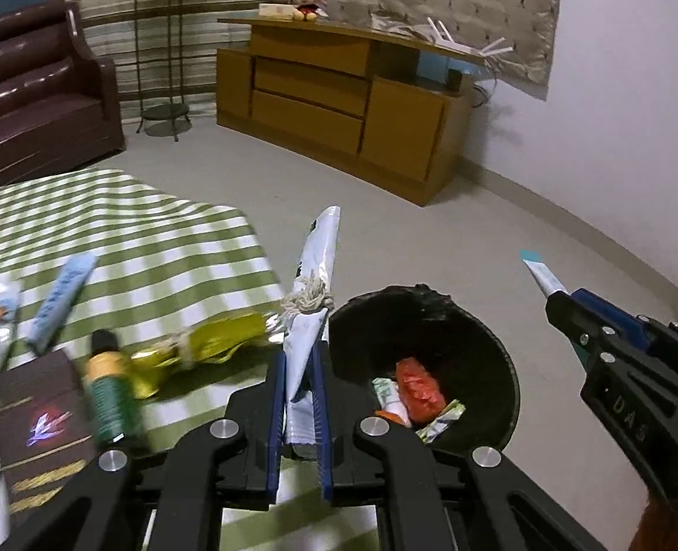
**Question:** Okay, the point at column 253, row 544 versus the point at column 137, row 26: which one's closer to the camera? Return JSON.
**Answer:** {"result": "point at column 253, row 544"}

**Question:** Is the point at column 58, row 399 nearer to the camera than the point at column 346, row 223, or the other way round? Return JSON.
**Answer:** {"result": "point at column 58, row 399"}

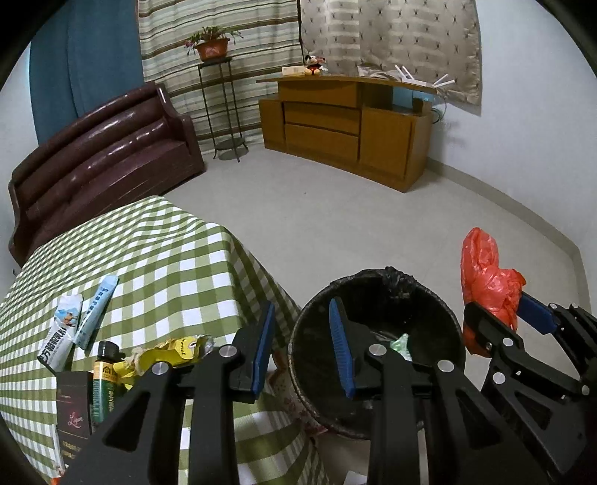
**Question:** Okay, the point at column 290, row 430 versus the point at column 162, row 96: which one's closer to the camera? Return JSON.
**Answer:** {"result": "point at column 290, row 430"}

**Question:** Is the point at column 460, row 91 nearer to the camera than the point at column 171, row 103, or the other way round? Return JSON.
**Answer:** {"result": "point at column 460, row 91"}

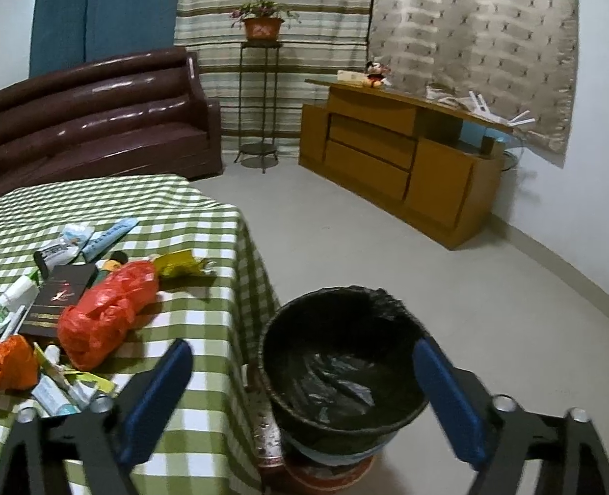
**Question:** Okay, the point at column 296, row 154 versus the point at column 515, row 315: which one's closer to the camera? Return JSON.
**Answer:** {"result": "point at column 515, row 315"}

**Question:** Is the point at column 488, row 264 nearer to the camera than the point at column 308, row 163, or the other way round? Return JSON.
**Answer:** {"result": "point at column 488, row 264"}

